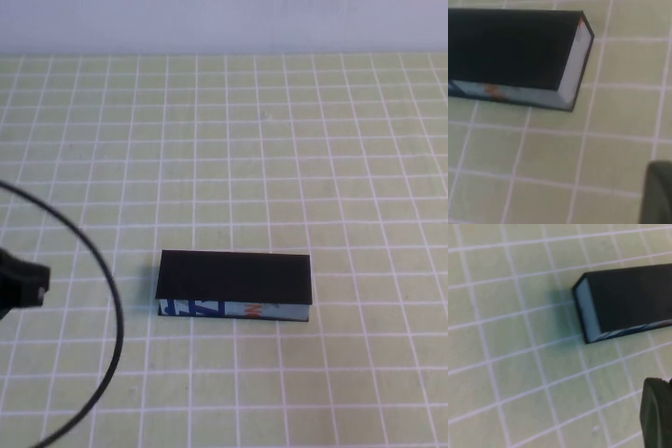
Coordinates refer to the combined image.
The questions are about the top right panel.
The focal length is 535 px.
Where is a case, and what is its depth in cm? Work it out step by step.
Location: (483, 46)
Edges: (478, 98), (489, 9)
Size in pixels = √((489 - 478)² + (98 - 9)²) = 90 px
Actual size ≈ 7.3 cm
Depth = focal length × actual size / size in pixels = 535 × 7.3 / 90 = 43.4 cm
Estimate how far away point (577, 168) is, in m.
0.388
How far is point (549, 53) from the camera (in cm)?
39.4
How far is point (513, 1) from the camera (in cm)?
47.6
